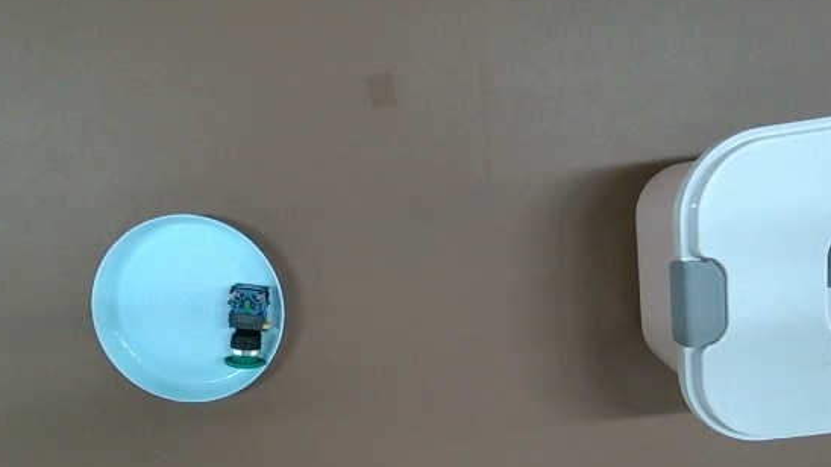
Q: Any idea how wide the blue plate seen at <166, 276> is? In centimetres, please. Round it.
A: I'd put it at 18 centimetres.
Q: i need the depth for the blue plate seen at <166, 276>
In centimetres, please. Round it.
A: 57 centimetres.
